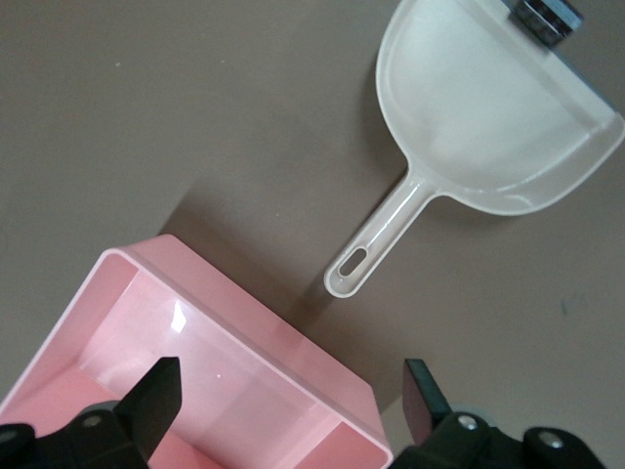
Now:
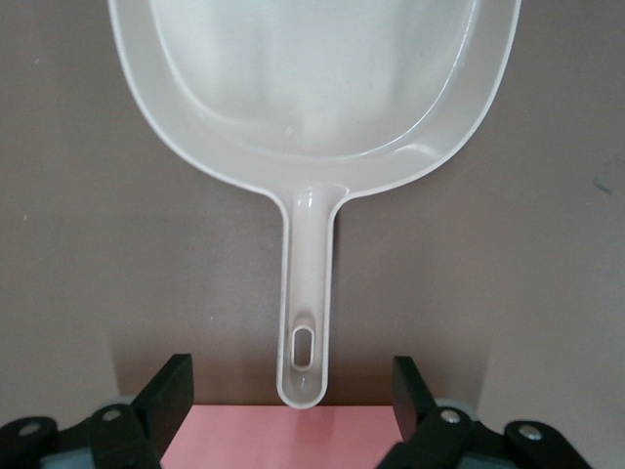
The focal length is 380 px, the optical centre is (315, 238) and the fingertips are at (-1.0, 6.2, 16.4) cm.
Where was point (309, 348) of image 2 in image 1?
[355, 266]
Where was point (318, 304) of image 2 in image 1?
[381, 245]
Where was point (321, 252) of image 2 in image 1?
[405, 217]
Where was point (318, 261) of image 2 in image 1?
[400, 220]
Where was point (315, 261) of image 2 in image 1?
[398, 219]
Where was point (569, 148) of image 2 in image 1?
[563, 270]
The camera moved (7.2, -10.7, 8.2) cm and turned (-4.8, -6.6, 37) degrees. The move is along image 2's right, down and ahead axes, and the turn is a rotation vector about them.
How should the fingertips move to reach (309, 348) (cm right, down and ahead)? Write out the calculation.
In image 1: (355, 266)
Lens distortion: small
With the camera's turn undone = (355, 266) rotated by (4.8, 6.6, -37) degrees = (396, 192)
Disparity in y = 192 - 348 = -156 px
Pixels from centre = 192 - 238 = -46 px
Depth = (focal length * move down - pixels from centre * move ahead) / disparity = (380 * (-10.7) - (-46) * 8.2) / (-156) = (-4066 - (-377.2)) / (-156) = -3688.8 / (-156) = 23.6 cm
Right of the camera = (x - centre x) * depth / focal length = (309 - 315) * 23.6 / 380 = -0.4 cm
Down from the camera = (y - centre y) * depth / focal length = (348 - 238) * 23.6 / 380 = 6.8 cm
From the fingertips = (right, down, depth) - fingertips = (-0.4, 6.8, 23.6) - (-1.0, 6.2, 16.4) = (0.6, 0.6, 7.2) cm
Between the fingers? no
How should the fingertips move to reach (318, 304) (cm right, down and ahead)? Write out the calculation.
In image 1: (381, 245)
Lens distortion: small
With the camera's turn undone = (381, 245) rotated by (4.8, 6.6, -37) degrees = (405, 159)
Disparity in y = 159 - 304 = -145 px
Pixels from centre = 159 - 238 = -79 px
Depth = (focal length * move down - pixels from centre * move ahead) / disparity = (380 * (-10.7) - (-79) * 8.2) / (-145) = (-4066 - (-647.8)) / (-145) = -3418.2 / (-145) = 23.6 cm
Right of the camera = (x - centre x) * depth / focal length = (318 - 315) * 23.6 / 380 = 0.2 cm
Down from the camera = (y - centre y) * depth / focal length = (304 - 238) * 23.6 / 380 = 4.1 cm
From the fingertips = (right, down, depth) - fingertips = (0.2, 4.1, 23.6) - (-1.0, 6.2, 16.4) = (1.2, -2.1, 7.2) cm
Between the fingers? no
